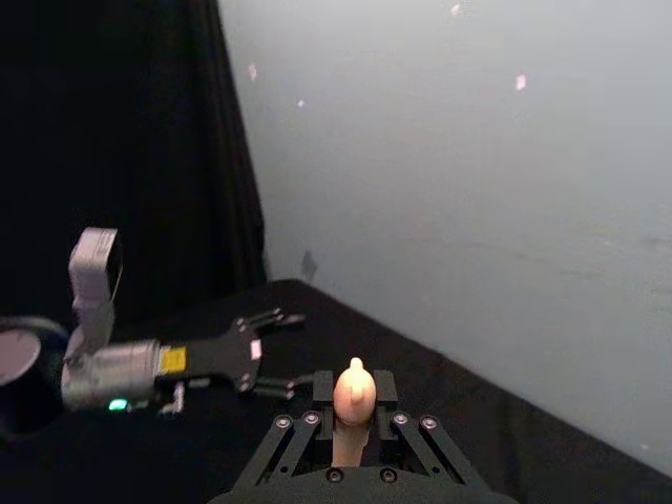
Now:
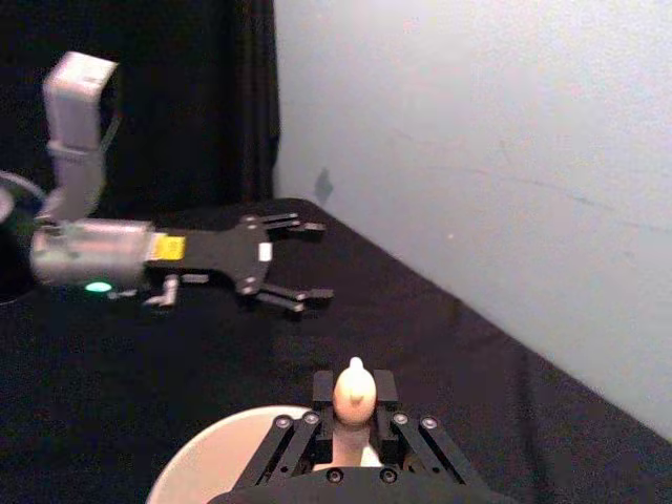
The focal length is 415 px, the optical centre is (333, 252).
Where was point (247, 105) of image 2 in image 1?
[230, 203]
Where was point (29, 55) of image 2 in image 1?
[35, 196]
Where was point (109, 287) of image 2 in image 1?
[126, 402]
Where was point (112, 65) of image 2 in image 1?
[115, 234]
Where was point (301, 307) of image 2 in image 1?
[292, 394]
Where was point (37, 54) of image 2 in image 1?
[41, 194]
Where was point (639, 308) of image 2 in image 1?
[589, 342]
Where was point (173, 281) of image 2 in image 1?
[181, 389]
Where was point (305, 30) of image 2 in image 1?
[271, 135]
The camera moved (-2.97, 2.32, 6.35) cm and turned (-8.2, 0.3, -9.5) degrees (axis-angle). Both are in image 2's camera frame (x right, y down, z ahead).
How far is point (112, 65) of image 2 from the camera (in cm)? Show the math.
In image 1: (115, 234)
Lens distortion: small
Corrected for the turn = (115, 234) rotated by (8.2, -0.3, 9.5) degrees = (118, 137)
Disparity in y = 137 - 65 = 72 px
Pixels from centre = 137 - 252 = -115 px
Depth = (focal length * move down - pixels from centre * move ahead) / disparity = (415 * 2.32 - (-115) * 6.35) / 72 = (962.8 - (-730.25)) / 72 = 1693.05 / 72 = 23.5 cm
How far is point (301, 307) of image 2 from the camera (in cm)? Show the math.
In image 1: (292, 394)
Lens distortion: small
Corrected for the turn = (292, 394) rotated by (8.2, -0.3, 9.5) degrees = (274, 322)
Disparity in x = 274 - 301 = -27 px
Pixels from centre = 274 - 333 = -59 px
Depth = (focal length * move right - pixels from centre * move ahead) / disparity = (415 * (-2.97) - (-59) * 6.35) / (-27) = (-1232.55 - (-374.65)) / (-27) = -857.9 / (-27) = 31.8 cm
